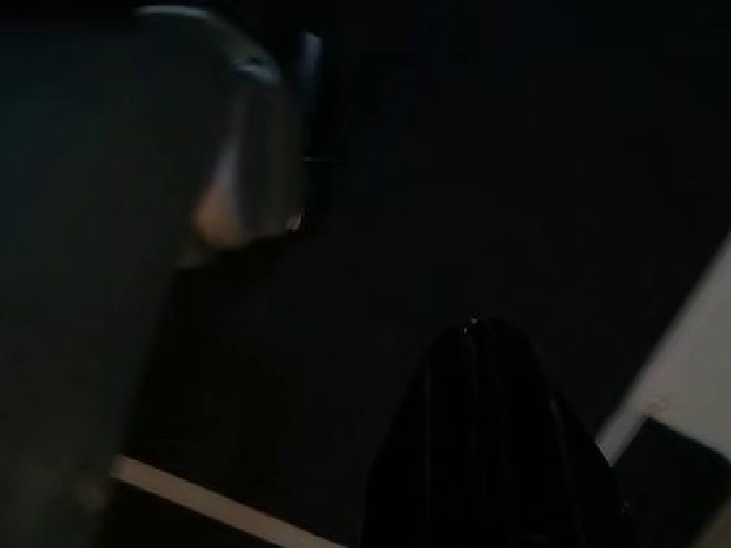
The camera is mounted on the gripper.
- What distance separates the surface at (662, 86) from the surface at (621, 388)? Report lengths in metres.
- 0.31 meters
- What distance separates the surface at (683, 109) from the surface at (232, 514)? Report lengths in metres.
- 0.62 meters
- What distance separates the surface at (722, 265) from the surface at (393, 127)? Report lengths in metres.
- 0.36 meters
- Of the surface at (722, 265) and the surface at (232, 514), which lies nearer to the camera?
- the surface at (722, 265)
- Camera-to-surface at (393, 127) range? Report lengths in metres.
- 0.61 meters
